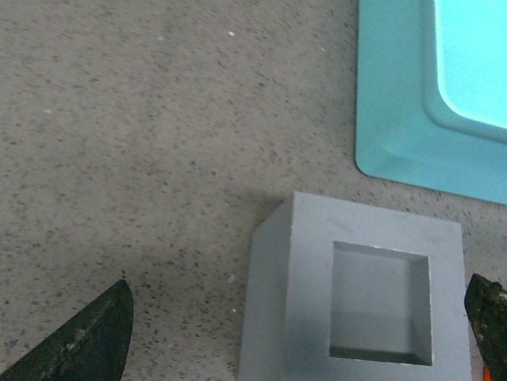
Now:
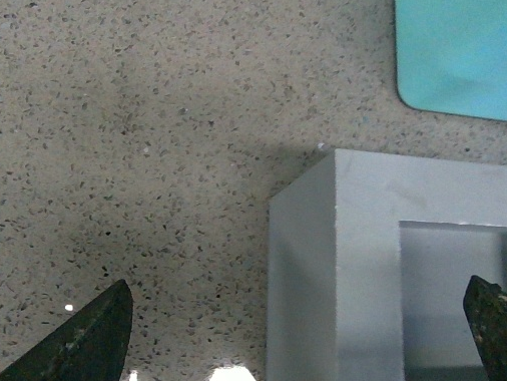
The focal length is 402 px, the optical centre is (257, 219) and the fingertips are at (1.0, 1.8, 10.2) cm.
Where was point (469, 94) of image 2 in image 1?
[409, 173]
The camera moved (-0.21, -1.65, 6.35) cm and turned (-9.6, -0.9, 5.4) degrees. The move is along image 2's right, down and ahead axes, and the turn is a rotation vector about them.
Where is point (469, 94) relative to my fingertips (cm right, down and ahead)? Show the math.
Match in image 1: (409, 173)
Lens distortion: small
Without the rotation = (409, 173) rotated by (9.6, 0.9, -5.4) degrees = (414, 87)
Shift in x = 414 - 469 = -55 px
Pixels from centre = 414 - 257 = 157 px
Depth = (focal length · move right - pixels from centre · move ahead) / shift = (402 · (-0.21) - 157 · 6.35) / (-55) = (-84.42 - 996.95) / (-55) = -1081.37 / (-55) = 19.7 cm
Right of the camera ≈ 10.6 cm
Down from the camera ≈ -6.1 cm
Offset = (right, down, depth) - fingertips = (10.6, -6.1, 19.7) - (1.0, 1.8, 10.2) = (9.6, -7.9, 9.5) cm
Between the fingers? no
